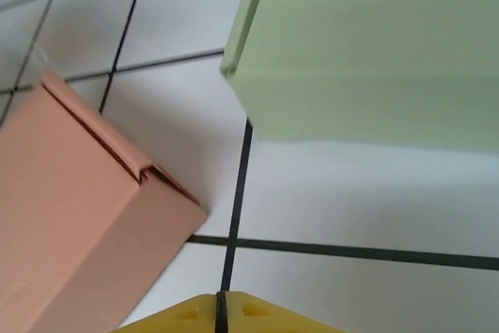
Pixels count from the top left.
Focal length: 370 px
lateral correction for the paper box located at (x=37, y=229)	Left
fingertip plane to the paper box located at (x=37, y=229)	2.2 inches
